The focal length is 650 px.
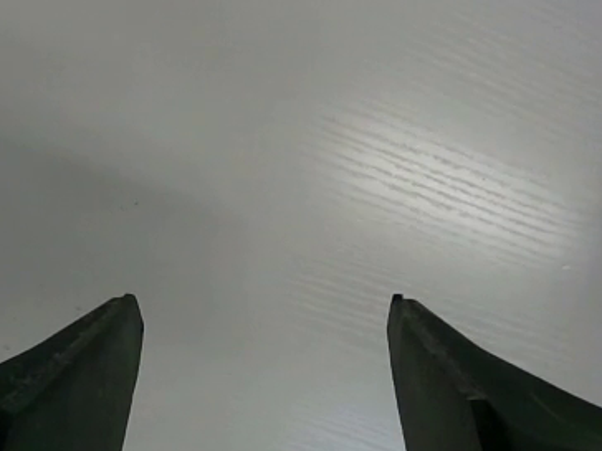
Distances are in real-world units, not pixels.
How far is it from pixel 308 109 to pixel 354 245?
0.064 meters

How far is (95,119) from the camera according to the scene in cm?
27.4

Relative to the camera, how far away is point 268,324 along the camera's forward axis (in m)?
0.293

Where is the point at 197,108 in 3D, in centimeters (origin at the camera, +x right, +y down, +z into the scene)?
(-4.4, -5.0, 27.8)

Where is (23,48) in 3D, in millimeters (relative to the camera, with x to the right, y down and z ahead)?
(-116, -74, 268)

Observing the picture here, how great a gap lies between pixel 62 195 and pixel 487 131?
18.9cm

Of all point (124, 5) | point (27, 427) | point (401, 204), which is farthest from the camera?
point (401, 204)

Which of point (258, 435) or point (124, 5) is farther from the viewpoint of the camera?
point (258, 435)

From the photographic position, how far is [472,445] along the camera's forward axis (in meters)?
0.086

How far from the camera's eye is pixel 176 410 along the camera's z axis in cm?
29.4

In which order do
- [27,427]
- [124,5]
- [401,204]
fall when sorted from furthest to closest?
1. [401,204]
2. [124,5]
3. [27,427]

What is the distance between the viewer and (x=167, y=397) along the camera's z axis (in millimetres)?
293

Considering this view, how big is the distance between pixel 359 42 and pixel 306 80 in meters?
0.028

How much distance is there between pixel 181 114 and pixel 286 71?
0.049 m

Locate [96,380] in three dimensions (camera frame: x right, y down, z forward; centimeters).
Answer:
(-3.8, 2.9, 11.9)

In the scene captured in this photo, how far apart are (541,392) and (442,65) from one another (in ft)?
0.720

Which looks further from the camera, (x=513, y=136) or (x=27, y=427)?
(x=513, y=136)

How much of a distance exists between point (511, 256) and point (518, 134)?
0.056 m

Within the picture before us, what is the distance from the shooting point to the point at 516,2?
0.286 metres

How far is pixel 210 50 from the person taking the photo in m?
0.276

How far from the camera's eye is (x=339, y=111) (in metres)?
0.284

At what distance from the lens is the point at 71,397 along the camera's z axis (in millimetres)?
105
